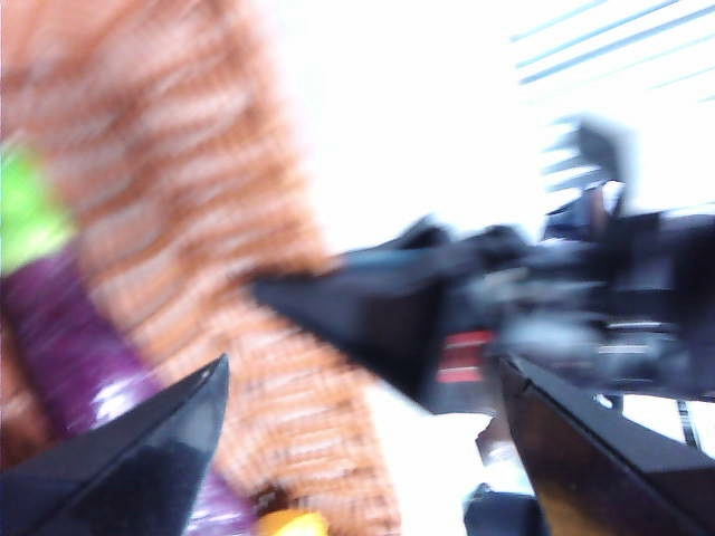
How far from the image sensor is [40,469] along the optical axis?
66mm

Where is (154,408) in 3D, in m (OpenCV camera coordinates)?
(-0.036, 0.024, 0.088)

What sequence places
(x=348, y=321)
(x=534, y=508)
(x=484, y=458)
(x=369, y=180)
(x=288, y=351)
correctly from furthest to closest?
(x=369, y=180)
(x=288, y=351)
(x=348, y=321)
(x=484, y=458)
(x=534, y=508)

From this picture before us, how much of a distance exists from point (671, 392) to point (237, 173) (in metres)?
0.180

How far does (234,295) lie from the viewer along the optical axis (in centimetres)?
20.8

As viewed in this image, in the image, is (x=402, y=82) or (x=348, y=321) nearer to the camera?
(x=348, y=321)

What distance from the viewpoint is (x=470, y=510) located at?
0.070 meters

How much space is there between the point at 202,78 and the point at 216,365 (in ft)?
0.423

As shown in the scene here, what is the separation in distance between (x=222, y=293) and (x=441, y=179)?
0.387m

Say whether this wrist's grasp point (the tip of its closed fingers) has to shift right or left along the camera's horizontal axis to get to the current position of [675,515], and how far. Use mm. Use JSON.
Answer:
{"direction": "right", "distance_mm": 32}

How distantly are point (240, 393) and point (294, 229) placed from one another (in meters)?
0.082

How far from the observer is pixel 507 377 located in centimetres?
11.2

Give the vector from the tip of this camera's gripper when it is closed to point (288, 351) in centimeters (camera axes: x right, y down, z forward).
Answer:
(-3.3, 0.9, 8.7)

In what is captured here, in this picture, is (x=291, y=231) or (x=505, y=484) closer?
(x=505, y=484)

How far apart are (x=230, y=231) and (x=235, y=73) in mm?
60

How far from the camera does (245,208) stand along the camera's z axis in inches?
7.85

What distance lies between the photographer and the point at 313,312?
0.178m

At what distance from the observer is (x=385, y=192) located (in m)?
0.454

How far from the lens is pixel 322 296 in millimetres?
177

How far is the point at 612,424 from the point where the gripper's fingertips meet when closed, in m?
0.065

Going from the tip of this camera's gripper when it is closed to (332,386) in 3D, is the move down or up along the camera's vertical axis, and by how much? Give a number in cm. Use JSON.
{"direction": "down", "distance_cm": 3.0}

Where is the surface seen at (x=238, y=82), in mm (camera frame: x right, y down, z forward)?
(-48, -70, 191)

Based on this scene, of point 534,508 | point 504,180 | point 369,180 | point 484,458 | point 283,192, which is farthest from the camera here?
point 504,180

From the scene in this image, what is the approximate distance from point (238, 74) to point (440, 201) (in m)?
0.373

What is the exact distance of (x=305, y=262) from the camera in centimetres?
19.5

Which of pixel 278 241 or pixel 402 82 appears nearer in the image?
pixel 278 241

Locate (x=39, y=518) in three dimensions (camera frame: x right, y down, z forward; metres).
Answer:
(-0.034, 0.026, 0.052)
